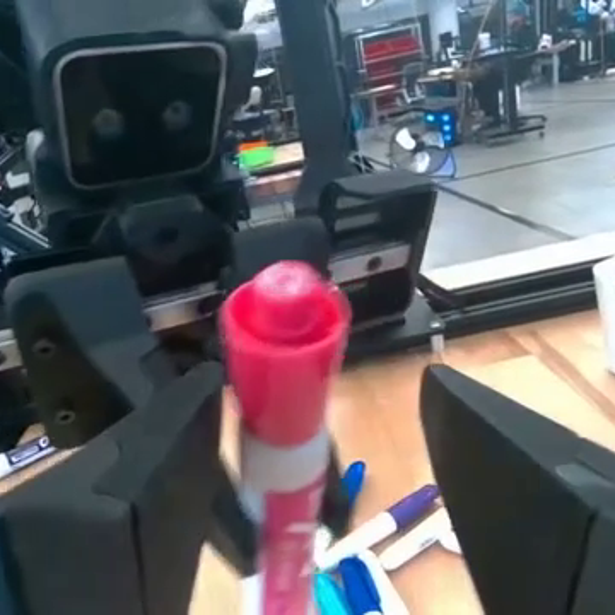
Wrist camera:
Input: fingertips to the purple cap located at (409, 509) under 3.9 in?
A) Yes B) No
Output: B)
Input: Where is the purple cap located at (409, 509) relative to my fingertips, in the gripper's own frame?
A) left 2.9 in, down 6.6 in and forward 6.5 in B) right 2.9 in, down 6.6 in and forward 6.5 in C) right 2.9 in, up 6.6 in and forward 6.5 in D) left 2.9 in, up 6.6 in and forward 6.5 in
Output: B)
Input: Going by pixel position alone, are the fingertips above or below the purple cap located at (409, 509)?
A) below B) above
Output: B)
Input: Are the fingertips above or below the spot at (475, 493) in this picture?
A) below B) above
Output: B)
